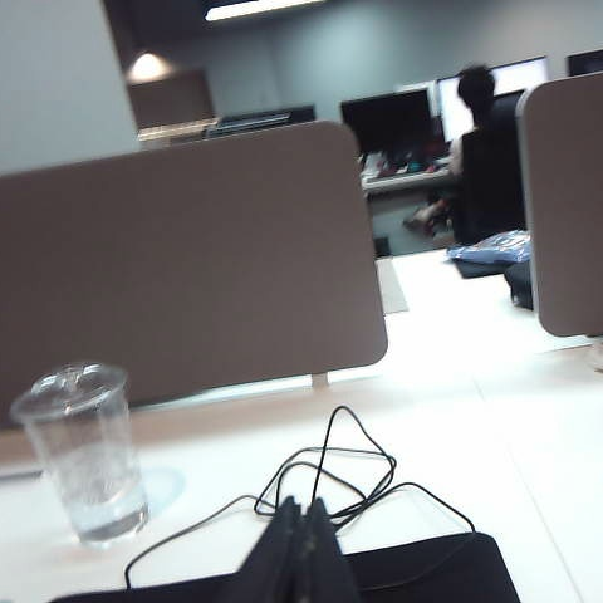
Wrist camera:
The side-to-side move that centers the gripper on the cup near 72,413 is 23.4 cm to the left.
Judging by eye, the cup near 72,413 is 47.2 cm from the camera.
